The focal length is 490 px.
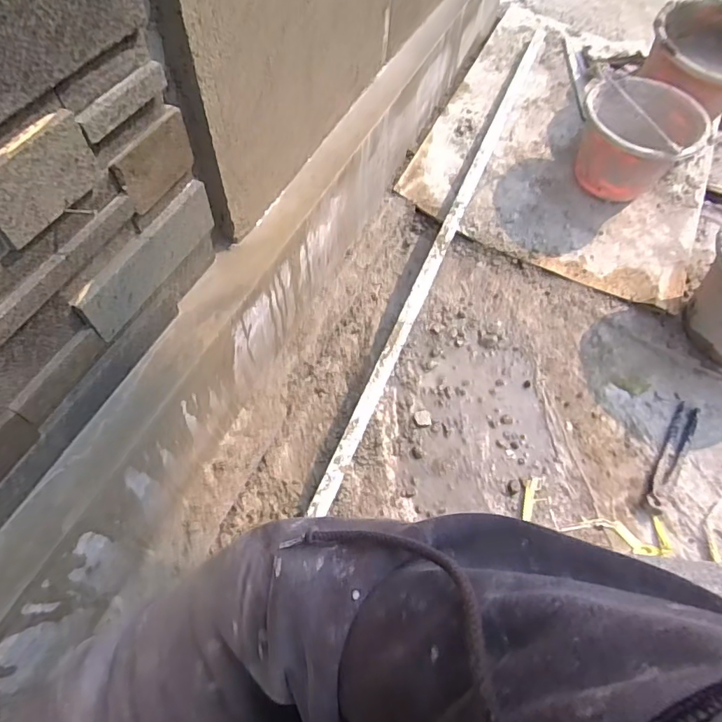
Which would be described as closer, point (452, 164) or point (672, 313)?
point (672, 313)

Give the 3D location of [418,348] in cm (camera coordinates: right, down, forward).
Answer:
(10.2, -2.3, 87.8)

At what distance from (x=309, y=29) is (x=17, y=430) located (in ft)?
1.850

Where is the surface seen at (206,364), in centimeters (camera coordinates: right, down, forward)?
(-18.6, 0.4, 58.3)

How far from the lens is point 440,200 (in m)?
1.008

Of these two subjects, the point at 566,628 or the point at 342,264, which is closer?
the point at 566,628

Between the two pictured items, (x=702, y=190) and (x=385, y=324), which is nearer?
(x=385, y=324)

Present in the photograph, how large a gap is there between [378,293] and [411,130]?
1.185ft

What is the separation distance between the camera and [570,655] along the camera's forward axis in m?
0.154

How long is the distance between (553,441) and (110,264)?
0.678 m

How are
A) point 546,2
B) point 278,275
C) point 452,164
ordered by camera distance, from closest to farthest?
point 278,275
point 452,164
point 546,2

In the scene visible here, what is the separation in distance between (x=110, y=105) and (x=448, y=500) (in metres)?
0.637

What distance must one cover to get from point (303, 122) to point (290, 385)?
38.8 cm

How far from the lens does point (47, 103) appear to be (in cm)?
35.5

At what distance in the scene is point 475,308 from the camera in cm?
92.9

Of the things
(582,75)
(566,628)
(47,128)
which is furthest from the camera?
(582,75)

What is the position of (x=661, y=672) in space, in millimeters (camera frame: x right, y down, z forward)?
(84, 87, 138)

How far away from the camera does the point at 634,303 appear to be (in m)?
0.927

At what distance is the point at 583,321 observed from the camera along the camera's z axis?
0.914m

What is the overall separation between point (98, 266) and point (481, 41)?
1.190 m

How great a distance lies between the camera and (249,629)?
26.8cm

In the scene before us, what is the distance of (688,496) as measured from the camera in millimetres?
765

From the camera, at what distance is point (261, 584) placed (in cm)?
28.0
